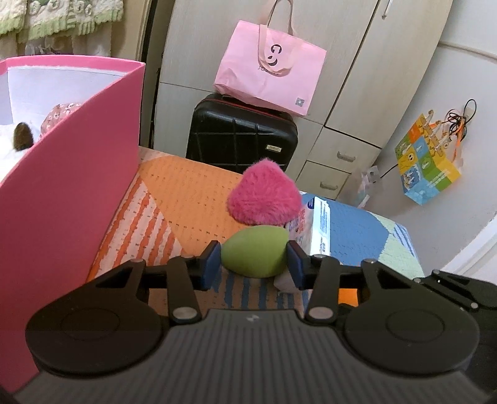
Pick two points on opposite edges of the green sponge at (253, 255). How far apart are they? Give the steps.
Actual size ≈ 3.8 cm
Edges: (252, 278), (256, 225)
Size in the image = √((256 - 252)² + (278 - 225)²) = 53 px
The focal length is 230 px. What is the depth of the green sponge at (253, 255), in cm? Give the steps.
Distance = focal length · actual size / size in the image = 230 · 3.8 / 53 = 16.5 cm
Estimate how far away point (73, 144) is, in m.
0.087
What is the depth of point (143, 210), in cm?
18.7
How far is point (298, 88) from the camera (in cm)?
68.6
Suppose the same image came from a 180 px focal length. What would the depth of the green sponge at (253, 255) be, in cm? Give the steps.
Distance = focal length · actual size / size in the image = 180 · 3.8 / 53 = 12.9 cm
